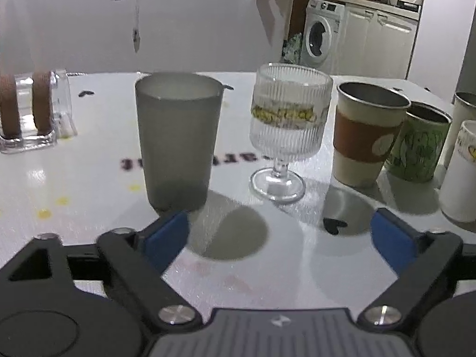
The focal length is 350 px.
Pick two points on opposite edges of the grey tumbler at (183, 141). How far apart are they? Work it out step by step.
Physical size ~ 6.4 cm
Edge pixels: (140, 141), (215, 141)
Apparent size = 215 - 140 = 75 px
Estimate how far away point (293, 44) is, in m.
3.530
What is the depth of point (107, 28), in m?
1.105
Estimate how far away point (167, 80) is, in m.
0.301
